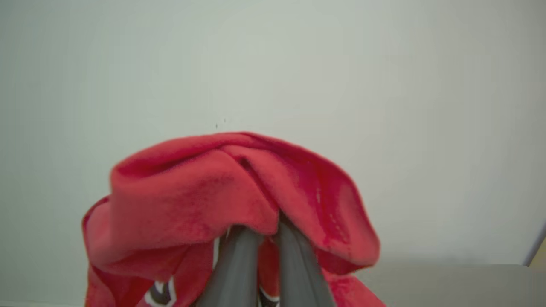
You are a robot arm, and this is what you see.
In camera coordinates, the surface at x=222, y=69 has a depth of 43.5 centimetres.
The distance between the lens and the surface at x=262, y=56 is 43.9 centimetres.
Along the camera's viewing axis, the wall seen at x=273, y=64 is 44.7 centimetres out.
